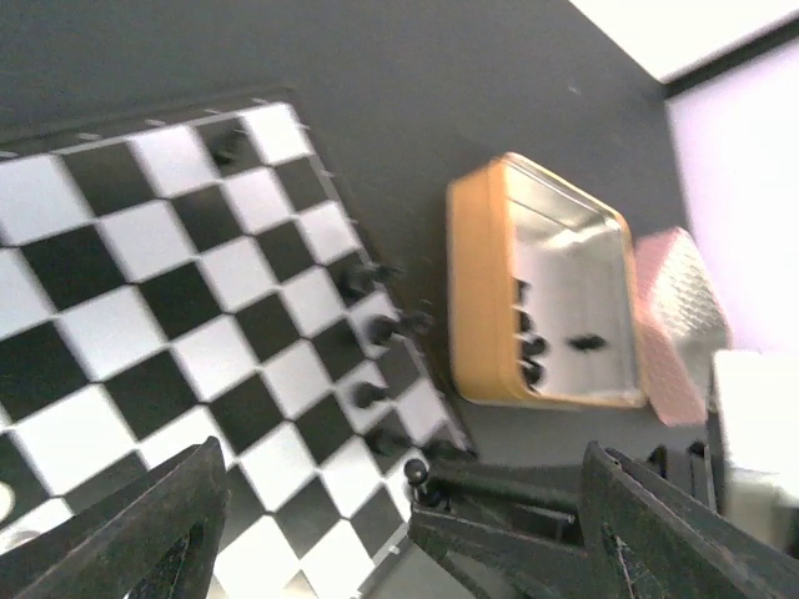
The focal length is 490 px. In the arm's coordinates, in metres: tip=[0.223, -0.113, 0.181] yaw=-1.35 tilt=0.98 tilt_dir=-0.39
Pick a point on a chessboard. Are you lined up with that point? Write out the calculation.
Chessboard: at (195, 293)
Spot straight below the gripper: (172, 458)
Offset right in the picture ≈ 0.001 m
Offset up in the picture ≈ 0.076 m
Picture right, in the arm's axes = (cos(yaw), sin(yaw)) = (cos(-1.35), sin(-1.35)) = (0.219, -0.976)
Picture up, in the arm's axes = (-sin(yaw), cos(yaw)) = (0.976, 0.219)
Move = offset right × picture right + offset up × picture up = 0.001 × (0.219, -0.976) + 0.076 × (0.976, 0.219) = (0.074, 0.016) m
New position = tip + move = (0.223, -0.113) + (0.074, 0.016) = (0.297, -0.097) m
Length of the move = √(0.074² + 0.016²) = 0.076 m
Lined up (within 0.02 m)? 0.076 ≥ 0.02, so no
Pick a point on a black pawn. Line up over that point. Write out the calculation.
Black pawn: at (370, 393)
Spot straight below the gripper: (172, 458)
Offset right in the picture ≈ 0.102 m
Offset up in the picture ≈ 0.035 m
Picture right, in the arm's axes = (cos(yaw), sin(yaw)) = (cos(-1.35), sin(-1.35)) = (0.219, -0.976)
Picture up, in the arm's axes = (-sin(yaw), cos(yaw)) = (0.976, 0.219)
Move = offset right × picture right + offset up × picture up = 0.102 × (0.219, -0.976) + 0.035 × (0.976, 0.219) = (0.056, -0.092) m
New position = tip + move = (0.223, -0.113) + (0.056, -0.092) = (0.279, -0.205) m
Length of the move = √(0.056² + (-0.092)²) = 0.108 m
Lined up before moving (within 0.02 m)? 0.108 ≥ 0.02, so no
